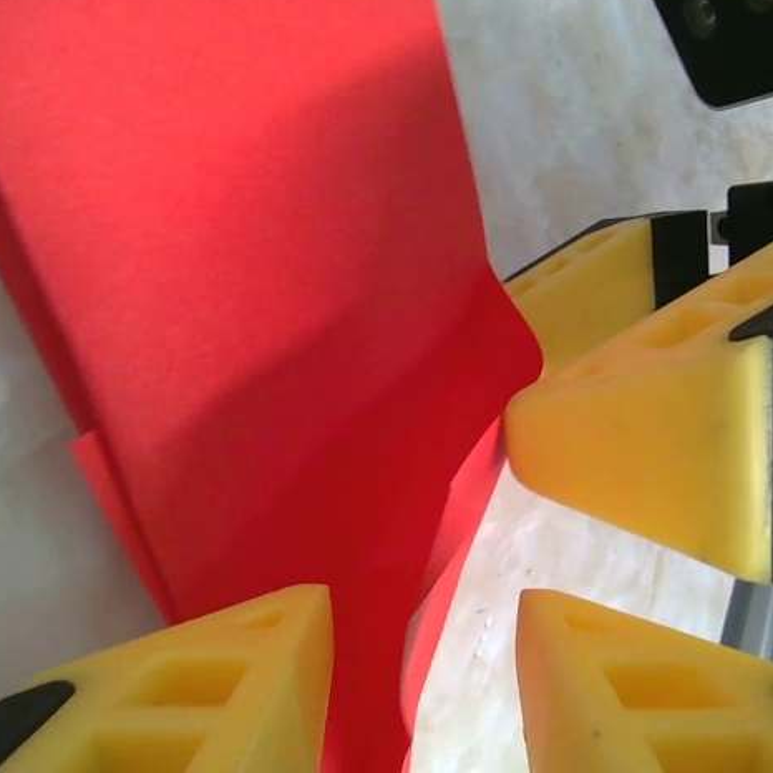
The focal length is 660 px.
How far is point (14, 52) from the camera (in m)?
0.096
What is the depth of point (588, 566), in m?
0.202
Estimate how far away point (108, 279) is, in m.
0.103
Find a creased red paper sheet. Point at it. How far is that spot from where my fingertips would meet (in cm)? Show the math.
Where the fingertips would meet: pixel (426, 618), depth ≈ 9.4 cm
Creased red paper sheet: pixel (244, 254), depth ≈ 11.9 cm
Ahead = object depth - fingertip depth = 11.9 - 9.4 = 2.5 cm
Right of the fingertips ≈ -3.3 cm
Down from the fingertips ≈ -5.7 cm
Distance = √(ahead² + right² + down²) = √(2.5² + (-3.3)² + (-5.7)²) = 7.0 cm
